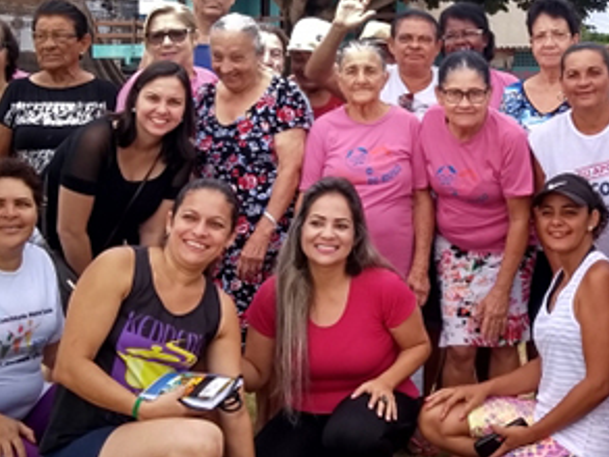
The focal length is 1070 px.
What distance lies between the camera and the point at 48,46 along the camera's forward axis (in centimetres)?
456

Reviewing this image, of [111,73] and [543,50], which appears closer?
[543,50]

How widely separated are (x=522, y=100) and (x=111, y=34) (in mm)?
24015

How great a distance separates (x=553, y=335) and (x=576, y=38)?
165 cm

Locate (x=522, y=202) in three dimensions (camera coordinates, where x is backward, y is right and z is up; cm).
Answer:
(-410, 84, 10)

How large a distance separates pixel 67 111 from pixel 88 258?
639mm

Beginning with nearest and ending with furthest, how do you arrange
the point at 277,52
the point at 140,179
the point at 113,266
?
the point at 113,266 → the point at 140,179 → the point at 277,52

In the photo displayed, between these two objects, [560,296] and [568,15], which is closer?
[560,296]

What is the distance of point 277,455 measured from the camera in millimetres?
4018

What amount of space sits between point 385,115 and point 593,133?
851 millimetres

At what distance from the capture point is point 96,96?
183 inches

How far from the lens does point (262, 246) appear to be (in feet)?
14.4

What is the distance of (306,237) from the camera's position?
12.7ft

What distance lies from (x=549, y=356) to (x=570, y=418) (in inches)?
9.1

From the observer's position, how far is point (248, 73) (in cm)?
444

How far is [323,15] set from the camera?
1666 centimetres

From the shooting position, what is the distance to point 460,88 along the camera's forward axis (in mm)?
4047

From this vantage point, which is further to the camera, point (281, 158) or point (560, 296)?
point (281, 158)

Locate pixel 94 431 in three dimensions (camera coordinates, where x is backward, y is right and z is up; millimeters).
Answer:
(-3658, -664, -657)

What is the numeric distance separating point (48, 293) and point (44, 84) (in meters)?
1.02

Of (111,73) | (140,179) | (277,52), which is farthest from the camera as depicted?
(111,73)

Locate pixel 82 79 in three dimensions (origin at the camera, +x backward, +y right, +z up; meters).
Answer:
(-4.70, -0.90, 0.62)

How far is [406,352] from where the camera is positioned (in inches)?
158
